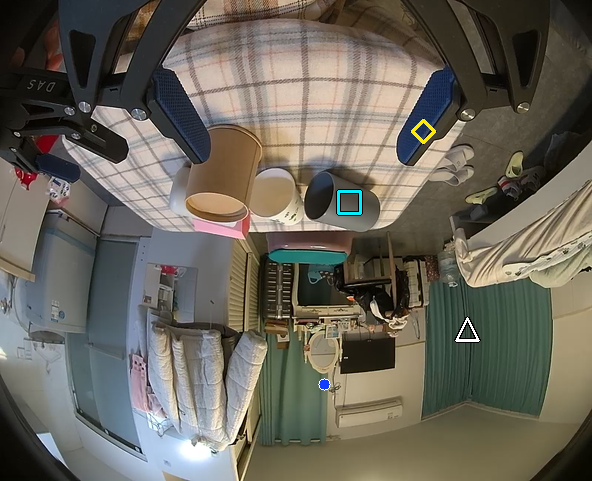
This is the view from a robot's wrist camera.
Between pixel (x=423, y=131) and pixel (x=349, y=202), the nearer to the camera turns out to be pixel (x=423, y=131).
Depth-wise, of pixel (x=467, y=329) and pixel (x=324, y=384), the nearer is pixel (x=324, y=384).
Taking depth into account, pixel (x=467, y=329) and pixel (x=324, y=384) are 7.9 ft apart.
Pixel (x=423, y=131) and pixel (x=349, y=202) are 0.7 ft apart.
